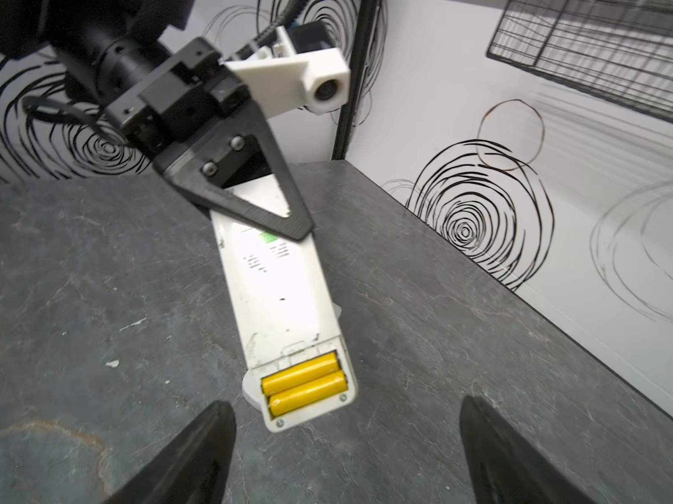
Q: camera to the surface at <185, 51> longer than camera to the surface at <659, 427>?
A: no
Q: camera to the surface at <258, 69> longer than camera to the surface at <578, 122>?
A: no
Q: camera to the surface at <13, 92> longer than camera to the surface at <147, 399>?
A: yes
